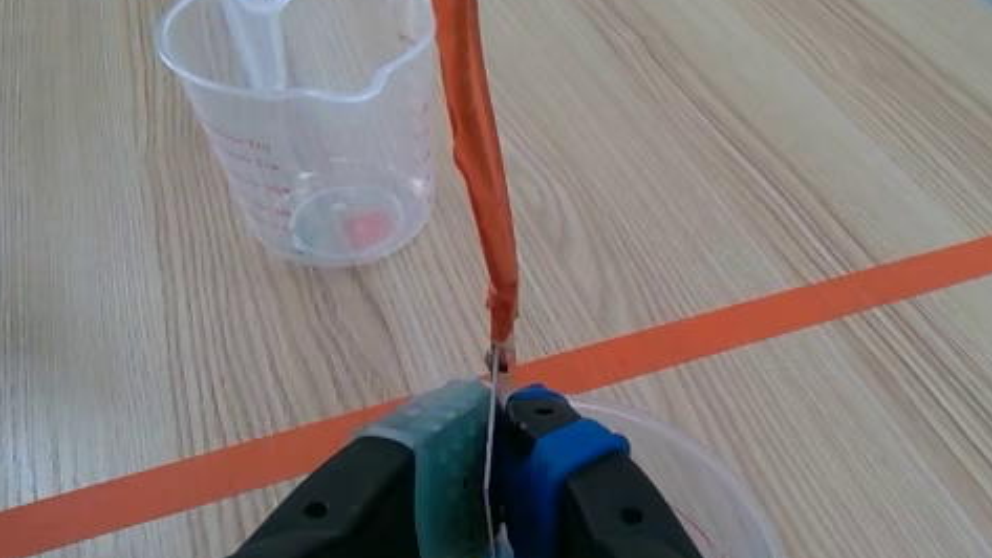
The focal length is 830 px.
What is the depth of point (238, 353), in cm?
30.1
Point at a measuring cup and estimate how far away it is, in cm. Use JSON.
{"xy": [305, 68], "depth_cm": 32.8}
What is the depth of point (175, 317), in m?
0.311
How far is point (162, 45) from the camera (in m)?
0.270
